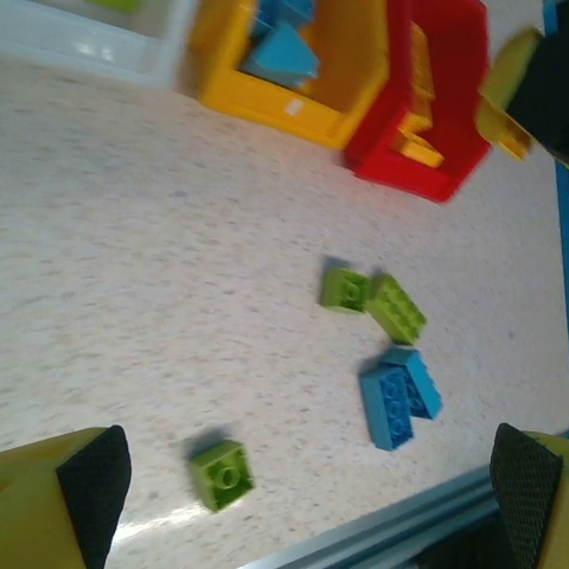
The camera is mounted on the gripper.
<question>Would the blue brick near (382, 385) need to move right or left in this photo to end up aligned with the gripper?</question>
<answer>left</answer>
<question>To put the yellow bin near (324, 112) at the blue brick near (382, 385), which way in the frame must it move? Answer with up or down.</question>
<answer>down</answer>
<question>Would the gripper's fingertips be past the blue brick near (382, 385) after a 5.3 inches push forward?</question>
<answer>No</answer>
